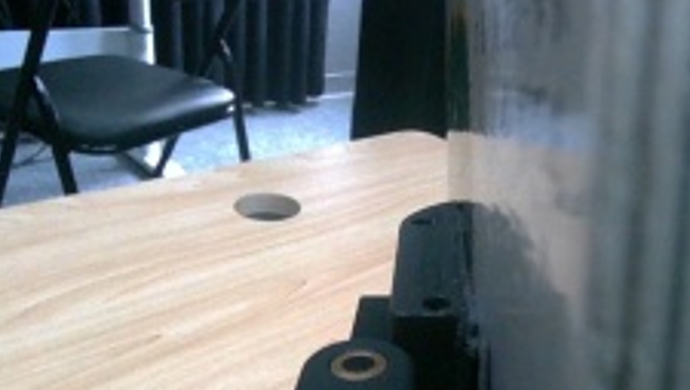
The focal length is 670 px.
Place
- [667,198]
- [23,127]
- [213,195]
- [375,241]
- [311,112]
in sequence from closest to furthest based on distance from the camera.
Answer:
[667,198]
[375,241]
[213,195]
[23,127]
[311,112]

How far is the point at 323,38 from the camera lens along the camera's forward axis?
2.72 m

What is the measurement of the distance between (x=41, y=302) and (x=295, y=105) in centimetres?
236.4

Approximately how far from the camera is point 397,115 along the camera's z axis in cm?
148.4

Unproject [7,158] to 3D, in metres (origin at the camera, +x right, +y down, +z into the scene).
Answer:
(-0.546, -0.057, 1.186)

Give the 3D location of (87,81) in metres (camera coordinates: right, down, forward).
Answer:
(-0.473, -0.210, 1.343)

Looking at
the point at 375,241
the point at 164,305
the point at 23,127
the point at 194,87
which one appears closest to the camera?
the point at 164,305

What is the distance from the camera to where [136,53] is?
1943 millimetres

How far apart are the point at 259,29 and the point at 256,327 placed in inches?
88.92

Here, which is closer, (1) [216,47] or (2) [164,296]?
(2) [164,296]

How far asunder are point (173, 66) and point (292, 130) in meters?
0.45

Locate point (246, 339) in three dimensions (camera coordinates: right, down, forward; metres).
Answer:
(-0.052, 0.079, 0.372)

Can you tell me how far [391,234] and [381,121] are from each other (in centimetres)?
103.2

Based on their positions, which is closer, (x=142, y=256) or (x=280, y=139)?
(x=142, y=256)

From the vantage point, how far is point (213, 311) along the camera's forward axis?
395 mm

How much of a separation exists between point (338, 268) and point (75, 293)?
157mm

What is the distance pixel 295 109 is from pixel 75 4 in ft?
2.83

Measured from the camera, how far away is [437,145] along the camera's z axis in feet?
2.27

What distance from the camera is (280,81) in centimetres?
268.3

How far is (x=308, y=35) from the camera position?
265.5cm

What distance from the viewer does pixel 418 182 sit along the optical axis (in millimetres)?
595

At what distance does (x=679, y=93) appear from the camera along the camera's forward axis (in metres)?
0.04

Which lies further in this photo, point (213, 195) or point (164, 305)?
point (213, 195)
